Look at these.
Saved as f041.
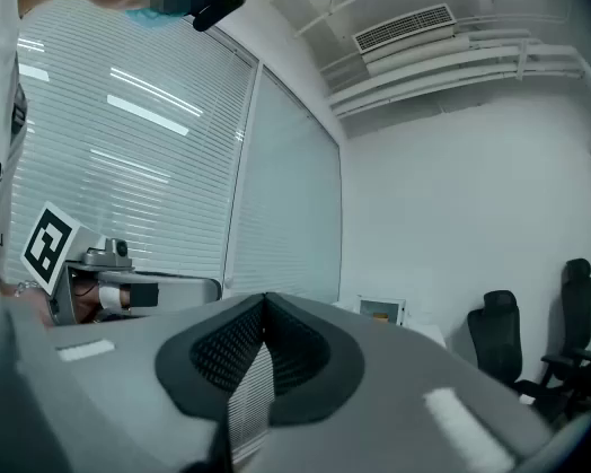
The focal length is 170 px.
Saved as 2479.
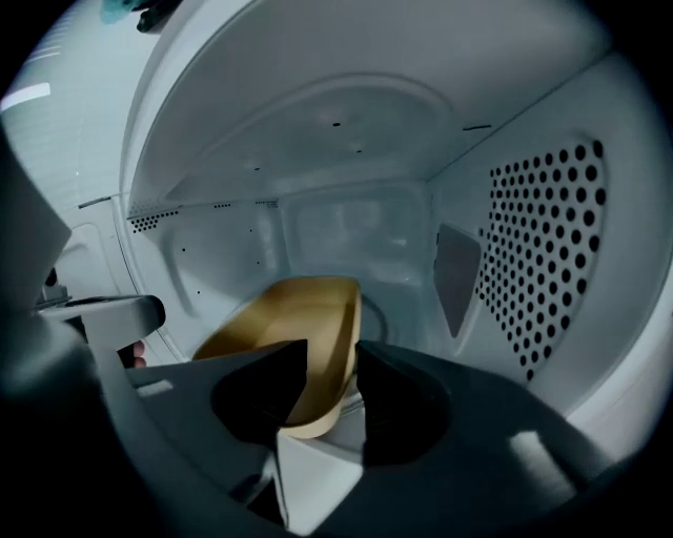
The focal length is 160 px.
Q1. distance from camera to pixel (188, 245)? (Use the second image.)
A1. 0.18 meters

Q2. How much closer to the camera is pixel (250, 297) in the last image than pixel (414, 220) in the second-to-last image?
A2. 1.42 meters

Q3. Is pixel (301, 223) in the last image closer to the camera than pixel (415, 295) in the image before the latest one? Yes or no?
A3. Yes

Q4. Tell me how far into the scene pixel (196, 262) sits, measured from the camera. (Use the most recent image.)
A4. 0.19 meters

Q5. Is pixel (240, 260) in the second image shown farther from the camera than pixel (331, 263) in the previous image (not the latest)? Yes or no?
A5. No

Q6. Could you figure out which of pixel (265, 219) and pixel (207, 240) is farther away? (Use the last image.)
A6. Pixel (265, 219)

